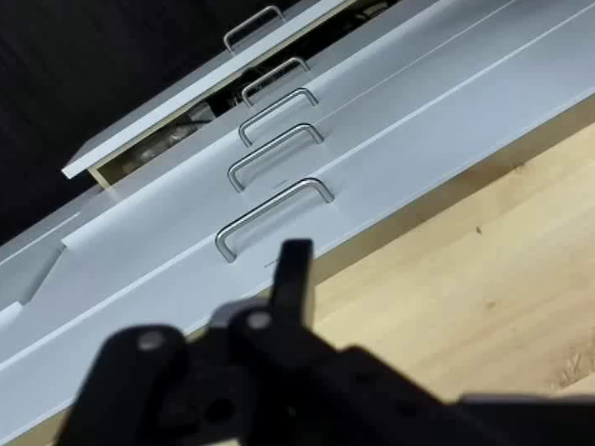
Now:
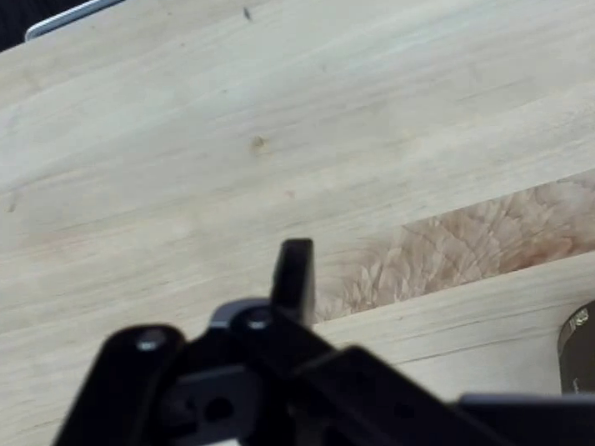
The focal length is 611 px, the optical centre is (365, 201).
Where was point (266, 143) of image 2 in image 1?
[495, 304]
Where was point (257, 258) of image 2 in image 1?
[493, 375]
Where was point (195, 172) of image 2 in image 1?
[445, 335]
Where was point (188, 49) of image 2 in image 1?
[437, 261]
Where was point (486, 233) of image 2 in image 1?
out of view
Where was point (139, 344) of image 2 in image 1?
on the gripper
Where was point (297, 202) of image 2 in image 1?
[519, 333]
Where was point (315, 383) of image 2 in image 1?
on the gripper
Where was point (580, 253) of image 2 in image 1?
out of view
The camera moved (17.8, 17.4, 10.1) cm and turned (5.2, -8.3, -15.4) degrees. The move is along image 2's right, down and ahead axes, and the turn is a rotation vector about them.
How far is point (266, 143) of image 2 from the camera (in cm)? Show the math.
Match in image 1: (495, 304)
Lens distortion: small
Without the rotation = (495, 304) rotated by (-5.2, 8.3, 15.4) degrees = (552, 412)
Parallax in x = 552 − 266 = 286 px
Pixels from centre = 552 − 365 = 187 px
Depth = (focal length × move right − pixels from centre × move ahead) ÷ parallax = (611 × 17.8 − 187 × 10.1) ÷ 286 = (10875.8 − 1888.7) ÷ 286 = 8987.1 ÷ 286 = 31.4 cm
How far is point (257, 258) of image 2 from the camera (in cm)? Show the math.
Match in image 1: (493, 375)
Lens distortion: small
Without the rotation = (493, 375) rotated by (-5.2, 8.3, 15.4) degrees = (531, 486)
Parallax in x = 531 − 257 = 274 px
Pixels from centre = 531 − 365 = 166 px
Depth = (focal length × move right − pixels from centre × move ahead) ÷ parallax = (611 × 17.8 − 166 × 10.1) ÷ 274 = (10875.8 − 1676.6) ÷ 274 = 9199.2 ÷ 274 = 33.6 cm
